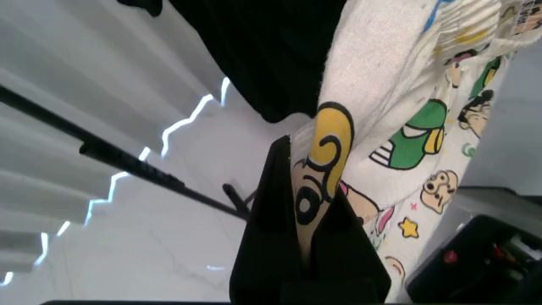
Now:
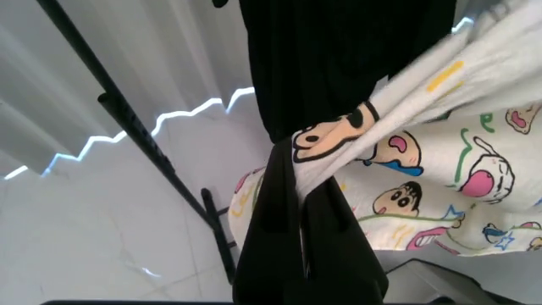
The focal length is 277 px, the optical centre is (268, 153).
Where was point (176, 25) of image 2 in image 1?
[139, 44]
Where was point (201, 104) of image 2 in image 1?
[195, 107]
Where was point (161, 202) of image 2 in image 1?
[192, 211]
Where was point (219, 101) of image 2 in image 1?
[211, 97]
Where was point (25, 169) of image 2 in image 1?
[69, 223]
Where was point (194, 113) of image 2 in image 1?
[193, 118]
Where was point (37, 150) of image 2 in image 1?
[71, 205]
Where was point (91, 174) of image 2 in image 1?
[125, 207]
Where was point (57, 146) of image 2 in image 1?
[86, 195]
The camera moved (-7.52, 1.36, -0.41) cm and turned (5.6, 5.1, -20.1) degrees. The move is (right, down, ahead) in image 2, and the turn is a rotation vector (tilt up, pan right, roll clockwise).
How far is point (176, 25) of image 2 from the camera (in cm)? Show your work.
Same point in image 1: (139, 44)
Lens distortion: small
Without the rotation = (139, 44) rotated by (-5.6, -5.1, 20.1) degrees = (156, 29)
Shift in x = 156 - 176 = -20 px
Pixels from centre = 156 - 268 = -112 px
Depth = (focal length × move right - pixels from centre × move ahead) / shift = (277 × (-7.52) - (-112) × (-0.41)) / (-20) = (-2083.04 - 45.92) / (-20) = -2128.96 / (-20) = 106.4 cm
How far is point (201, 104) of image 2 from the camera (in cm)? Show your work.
Same point in image 1: (195, 107)
Lens distortion: small
Without the rotation = (195, 107) rotated by (-5.6, -5.1, 20.1) degrees = (186, 106)
Shift in x = 186 - 201 = -15 px
Pixels from centre = 186 - 268 = -82 px
Depth = (focal length × move right - pixels from centre × move ahead) / shift = (277 × (-7.52) - (-82) × (-0.41)) / (-15) = (-2083.04 - 33.62) / (-15) = -2116.66 / (-15) = 141.1 cm
